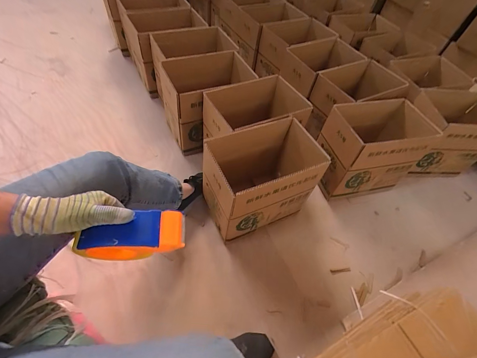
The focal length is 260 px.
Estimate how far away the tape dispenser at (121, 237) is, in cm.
42.3
